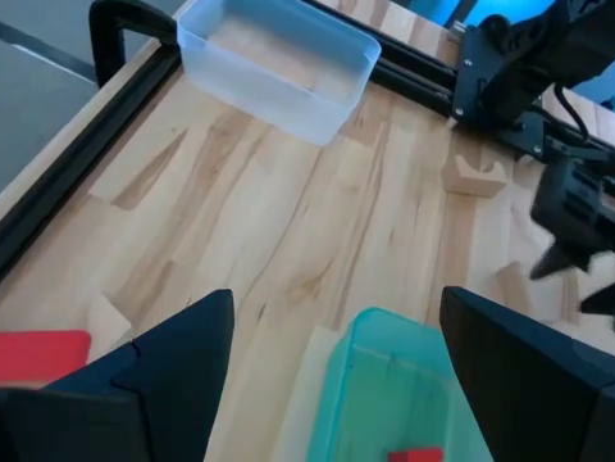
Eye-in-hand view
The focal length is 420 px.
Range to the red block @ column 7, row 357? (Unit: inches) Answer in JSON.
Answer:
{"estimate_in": 9.7}
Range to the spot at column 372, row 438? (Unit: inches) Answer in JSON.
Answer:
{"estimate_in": 12.4}
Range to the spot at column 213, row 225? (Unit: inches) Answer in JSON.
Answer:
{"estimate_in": 14.3}
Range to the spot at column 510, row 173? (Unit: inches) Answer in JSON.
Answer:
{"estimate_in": 20.2}
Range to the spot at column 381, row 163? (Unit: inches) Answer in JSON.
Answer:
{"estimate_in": 18.1}
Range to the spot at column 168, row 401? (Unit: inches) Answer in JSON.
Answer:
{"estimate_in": 2.6}
